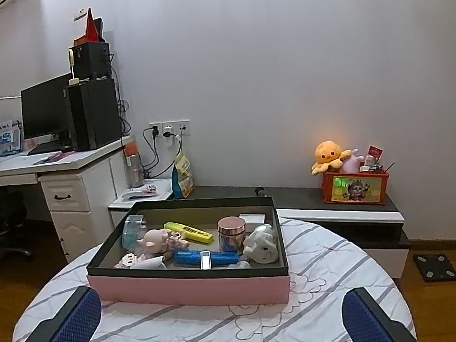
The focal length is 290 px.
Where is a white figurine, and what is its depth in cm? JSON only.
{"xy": [263, 244], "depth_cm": 42.3}
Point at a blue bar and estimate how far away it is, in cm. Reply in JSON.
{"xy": [192, 257], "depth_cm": 44.7}
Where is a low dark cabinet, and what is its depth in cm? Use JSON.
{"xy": [343, 209], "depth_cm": 125.4}
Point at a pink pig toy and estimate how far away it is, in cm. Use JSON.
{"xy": [155, 239], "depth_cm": 44.7}
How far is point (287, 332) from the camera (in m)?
0.312
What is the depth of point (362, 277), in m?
0.383
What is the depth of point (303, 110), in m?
1.385
